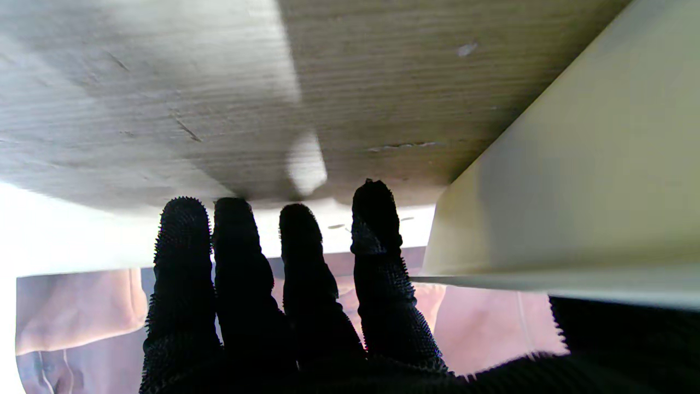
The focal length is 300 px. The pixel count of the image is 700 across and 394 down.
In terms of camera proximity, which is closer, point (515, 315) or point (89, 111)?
point (89, 111)

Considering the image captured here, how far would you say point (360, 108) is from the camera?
0.08m

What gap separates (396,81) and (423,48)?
11mm

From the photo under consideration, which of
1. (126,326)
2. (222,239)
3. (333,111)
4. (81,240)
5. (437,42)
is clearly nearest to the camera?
(437,42)

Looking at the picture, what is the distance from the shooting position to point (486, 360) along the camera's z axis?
0.60 m

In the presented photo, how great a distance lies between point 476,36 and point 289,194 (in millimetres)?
104

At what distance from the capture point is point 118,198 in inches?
5.28

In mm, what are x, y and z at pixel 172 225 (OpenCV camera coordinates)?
(-58, 9, 104)

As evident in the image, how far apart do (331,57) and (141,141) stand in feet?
0.20

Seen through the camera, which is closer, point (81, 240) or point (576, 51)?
point (576, 51)

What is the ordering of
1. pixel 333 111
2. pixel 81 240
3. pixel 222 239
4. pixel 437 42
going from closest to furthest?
pixel 437 42
pixel 333 111
pixel 222 239
pixel 81 240

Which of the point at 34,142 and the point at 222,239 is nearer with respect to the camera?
the point at 34,142

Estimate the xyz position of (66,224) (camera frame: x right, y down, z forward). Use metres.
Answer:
(-0.158, 0.015, 0.172)

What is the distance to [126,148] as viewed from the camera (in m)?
0.09

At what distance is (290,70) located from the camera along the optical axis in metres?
0.06

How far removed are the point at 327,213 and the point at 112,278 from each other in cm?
51.9

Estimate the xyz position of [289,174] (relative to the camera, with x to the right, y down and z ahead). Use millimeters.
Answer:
(-20, -10, 117)

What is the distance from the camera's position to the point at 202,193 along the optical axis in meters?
0.13

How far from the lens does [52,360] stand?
0.48 metres

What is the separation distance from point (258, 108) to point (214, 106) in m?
0.01

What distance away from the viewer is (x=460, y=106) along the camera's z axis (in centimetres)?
8.0

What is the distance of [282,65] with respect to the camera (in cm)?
6.0

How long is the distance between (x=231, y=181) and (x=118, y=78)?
62 mm
